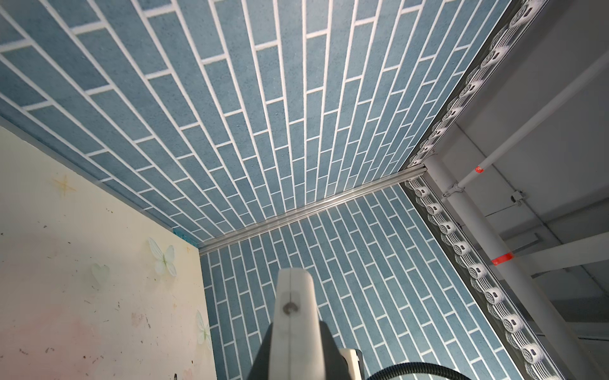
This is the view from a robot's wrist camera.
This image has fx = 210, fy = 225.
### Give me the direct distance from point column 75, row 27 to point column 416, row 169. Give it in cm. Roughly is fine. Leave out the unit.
98

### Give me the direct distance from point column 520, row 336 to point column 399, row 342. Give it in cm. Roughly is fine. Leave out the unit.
36

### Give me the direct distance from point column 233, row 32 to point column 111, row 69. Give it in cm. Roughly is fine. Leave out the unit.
17

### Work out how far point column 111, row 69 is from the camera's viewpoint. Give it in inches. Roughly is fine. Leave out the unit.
11

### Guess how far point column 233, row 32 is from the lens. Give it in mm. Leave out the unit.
297

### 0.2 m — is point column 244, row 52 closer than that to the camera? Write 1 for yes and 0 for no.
0

